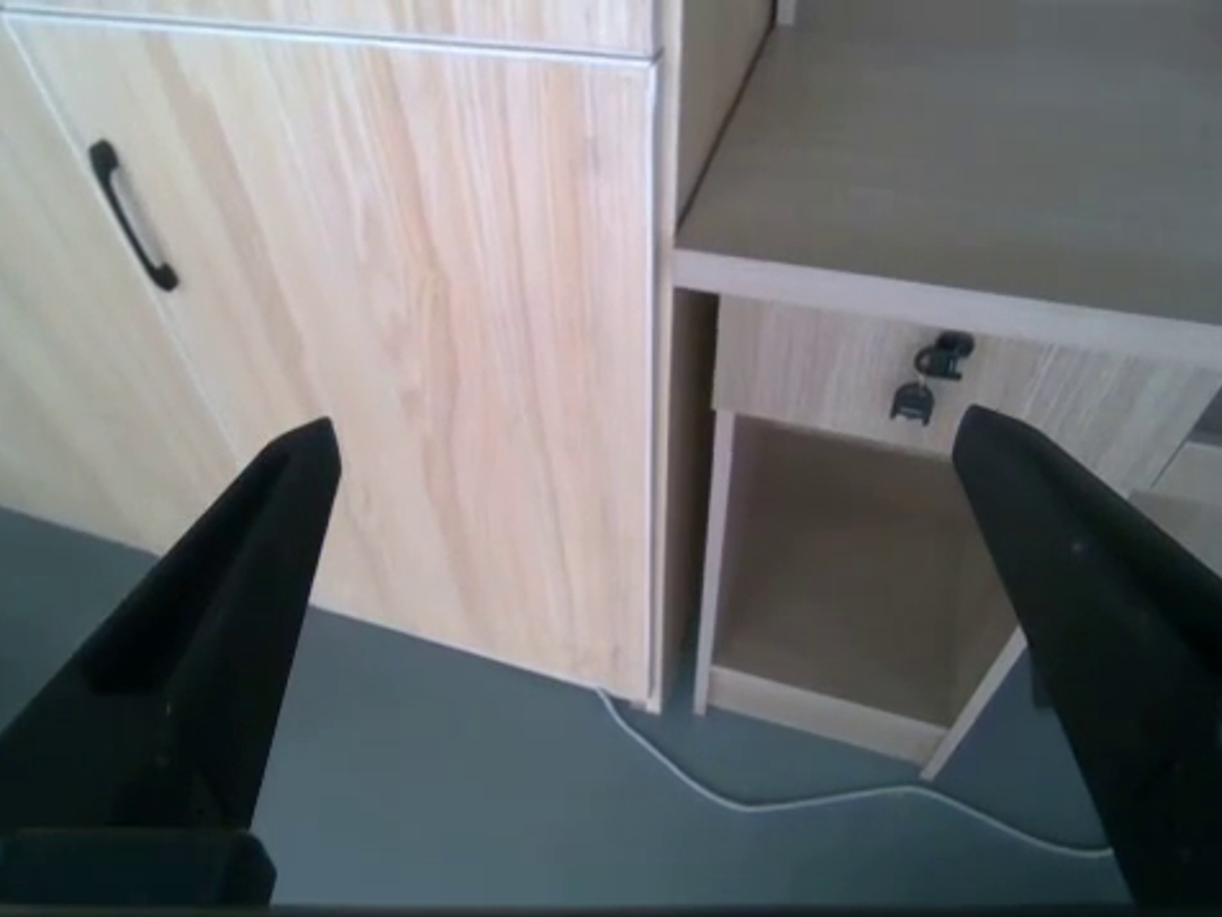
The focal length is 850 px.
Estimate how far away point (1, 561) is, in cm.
109.6
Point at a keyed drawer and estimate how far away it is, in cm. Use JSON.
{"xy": [817, 363], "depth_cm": 53.4}
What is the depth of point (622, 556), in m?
0.733
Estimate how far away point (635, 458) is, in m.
0.633
